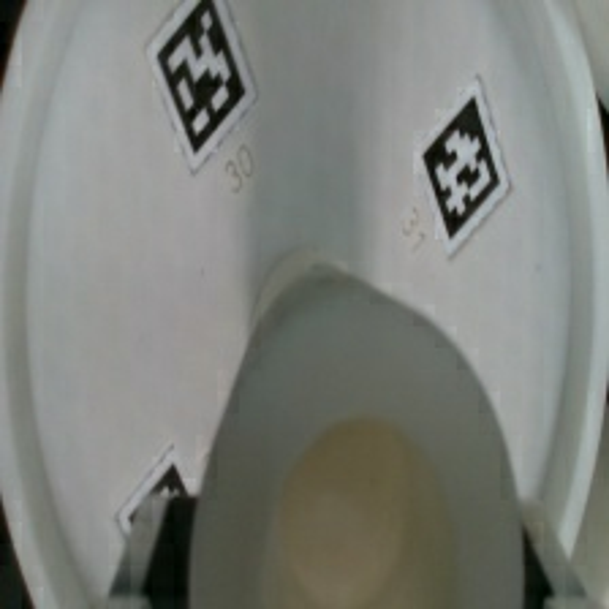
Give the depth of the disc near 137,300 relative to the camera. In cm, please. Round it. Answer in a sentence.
The depth of the disc near 137,300 is 14 cm.
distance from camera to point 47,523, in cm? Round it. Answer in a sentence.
Point 47,523 appears at a camera distance of 14 cm.
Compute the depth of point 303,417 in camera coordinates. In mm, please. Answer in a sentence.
In camera coordinates, point 303,417 has a depth of 71 mm.
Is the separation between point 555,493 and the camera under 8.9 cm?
no
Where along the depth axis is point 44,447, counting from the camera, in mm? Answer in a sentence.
Point 44,447 lies at roughly 144 mm from the camera.
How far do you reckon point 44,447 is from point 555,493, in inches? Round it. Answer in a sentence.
The segment joining point 44,447 and point 555,493 has a length of 7 in.
